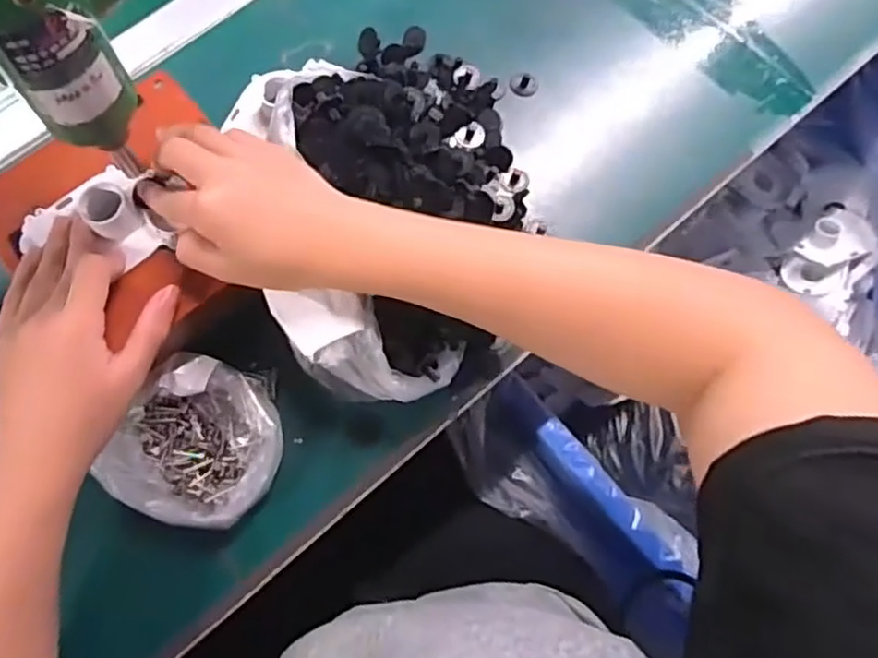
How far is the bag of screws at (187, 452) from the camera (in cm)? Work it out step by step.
Edge pixels: (255, 375), (155, 521)
Actual size ≈ 10.9 cm
Size in the image = √((255 - 155)² + (521 - 375)²) = 177 px
Focal length ≈ 680 px
Distance = focal length × actual size / size in the image = 680 × 10.9 / 177 = 41.9 cm
